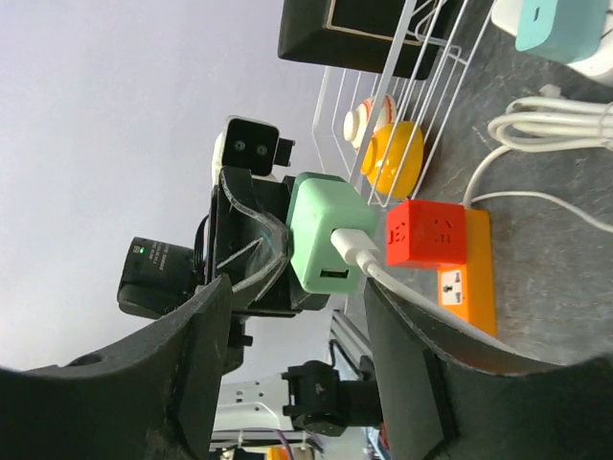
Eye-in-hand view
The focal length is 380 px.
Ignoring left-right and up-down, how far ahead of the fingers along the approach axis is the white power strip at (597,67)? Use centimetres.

Around 15.9 cm.

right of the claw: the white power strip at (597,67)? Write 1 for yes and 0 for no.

1

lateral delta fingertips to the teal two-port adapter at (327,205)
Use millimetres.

10 mm right.

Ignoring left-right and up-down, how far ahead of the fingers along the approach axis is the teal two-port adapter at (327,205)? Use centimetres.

Around 1.8 cm.

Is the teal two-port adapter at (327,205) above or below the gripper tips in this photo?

Above.

